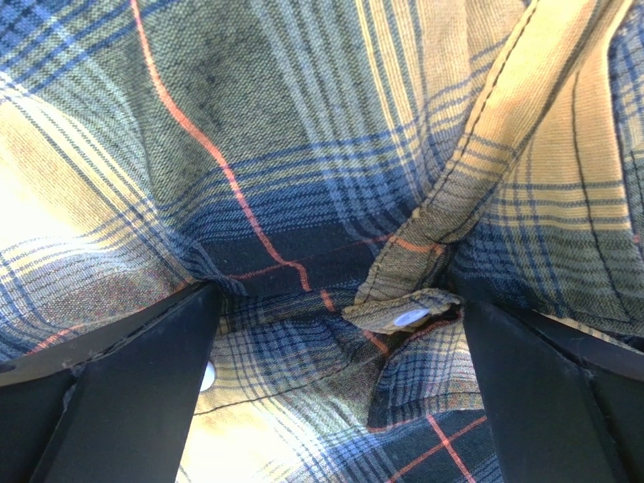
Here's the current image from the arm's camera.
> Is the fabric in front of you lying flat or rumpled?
Rumpled
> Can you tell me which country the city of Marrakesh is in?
Marrakesh is in Morocco.
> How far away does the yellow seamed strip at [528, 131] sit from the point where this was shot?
4.0 inches
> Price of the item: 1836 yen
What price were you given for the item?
1836 yen
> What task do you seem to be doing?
Handling or gripping a piece of clothing
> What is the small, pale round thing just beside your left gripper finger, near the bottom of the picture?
It looks like a button
